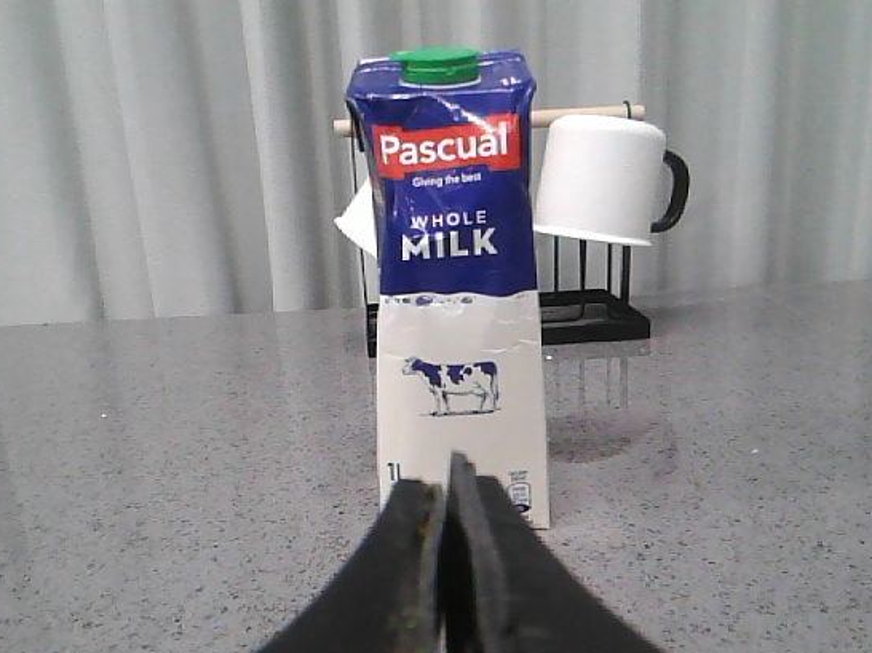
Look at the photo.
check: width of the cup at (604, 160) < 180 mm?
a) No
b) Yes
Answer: b
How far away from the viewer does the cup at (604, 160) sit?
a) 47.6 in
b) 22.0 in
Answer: b
